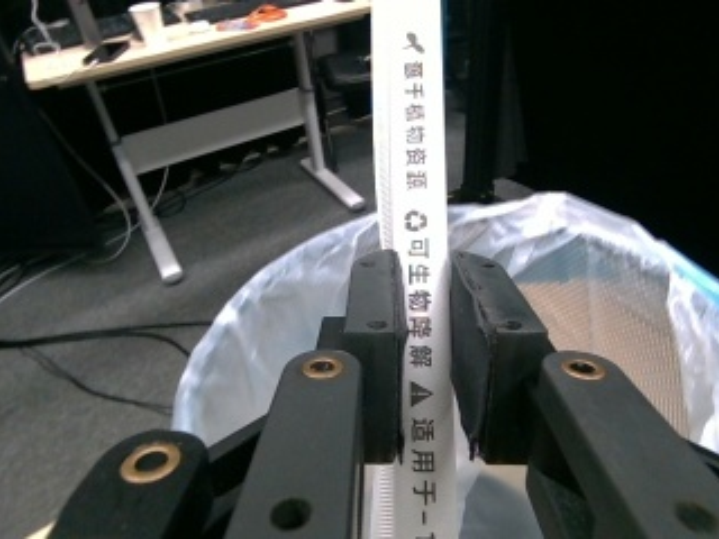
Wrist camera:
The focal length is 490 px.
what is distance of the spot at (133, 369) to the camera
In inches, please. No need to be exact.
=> Approximately 56 inches.
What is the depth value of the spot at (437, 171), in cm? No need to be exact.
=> Around 11 centimeters.
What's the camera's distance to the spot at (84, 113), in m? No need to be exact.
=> About 1.70 meters from the camera.
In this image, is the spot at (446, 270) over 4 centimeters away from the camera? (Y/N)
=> Y
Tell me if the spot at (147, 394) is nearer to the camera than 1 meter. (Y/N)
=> N
